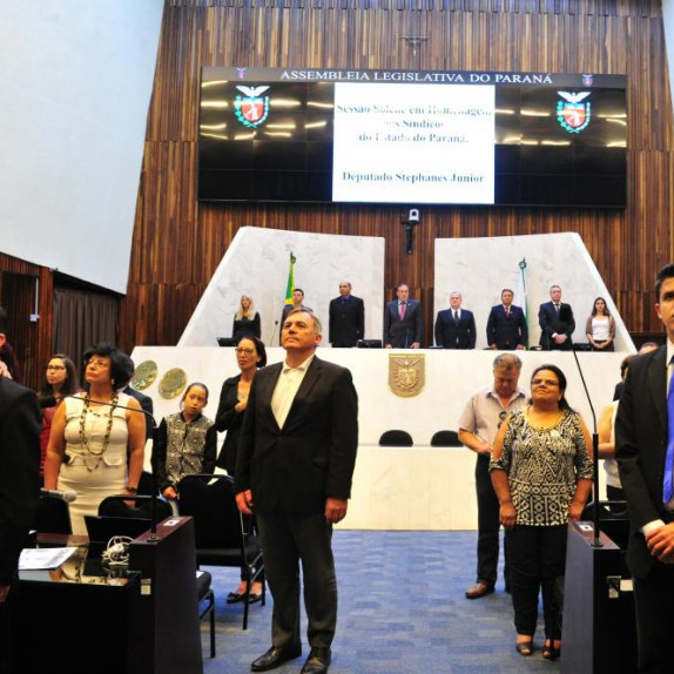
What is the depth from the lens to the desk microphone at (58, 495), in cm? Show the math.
Opposite edges: (40, 490), (76, 498)
Physical size parallel to the image plane ≈ 13.3 cm
Size in the image = sqrt((76 - 40)^2 + (498 - 490)^2) = 37 px
Focal length ≈ 790 px
Depth = focal length * physical size / size in the image = 790 * 13.3 / 37 = 284.0 cm
